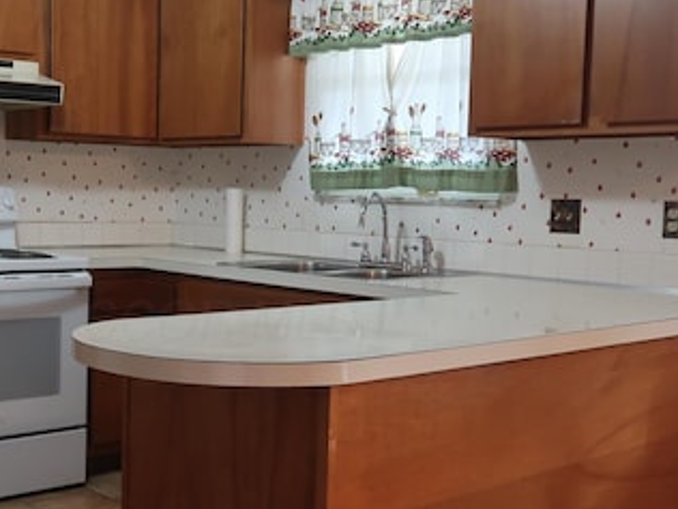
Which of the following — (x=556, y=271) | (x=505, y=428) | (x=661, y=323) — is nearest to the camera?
(x=505, y=428)

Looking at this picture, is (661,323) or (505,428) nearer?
(505,428)

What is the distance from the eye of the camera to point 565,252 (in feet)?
12.1

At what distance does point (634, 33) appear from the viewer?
10.4 feet

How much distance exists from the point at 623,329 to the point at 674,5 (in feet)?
3.42

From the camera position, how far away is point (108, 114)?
15.2ft

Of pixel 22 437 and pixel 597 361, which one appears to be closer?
pixel 597 361

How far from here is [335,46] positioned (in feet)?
14.2

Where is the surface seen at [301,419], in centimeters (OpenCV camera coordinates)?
(-7, 29, 190)

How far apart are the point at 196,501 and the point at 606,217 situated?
1954 millimetres

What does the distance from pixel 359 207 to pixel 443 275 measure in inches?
24.2

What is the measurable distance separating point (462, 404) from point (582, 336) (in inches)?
15.6

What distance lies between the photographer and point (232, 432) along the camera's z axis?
6.63ft

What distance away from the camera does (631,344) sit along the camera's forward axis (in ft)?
8.50

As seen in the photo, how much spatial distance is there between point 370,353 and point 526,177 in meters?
2.01

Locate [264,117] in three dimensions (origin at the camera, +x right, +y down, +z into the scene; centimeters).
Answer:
(-31, -56, 445)

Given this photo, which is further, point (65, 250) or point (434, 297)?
point (65, 250)

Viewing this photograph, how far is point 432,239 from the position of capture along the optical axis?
13.4 ft

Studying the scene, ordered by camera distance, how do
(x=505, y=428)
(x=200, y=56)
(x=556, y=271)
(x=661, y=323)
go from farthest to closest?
(x=200, y=56) → (x=556, y=271) → (x=661, y=323) → (x=505, y=428)

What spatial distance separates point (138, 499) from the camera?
2224mm

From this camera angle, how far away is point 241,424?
2004 mm

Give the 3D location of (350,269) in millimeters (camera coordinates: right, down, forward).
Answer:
(42, 60, 4199)

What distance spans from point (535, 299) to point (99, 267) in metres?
1.93
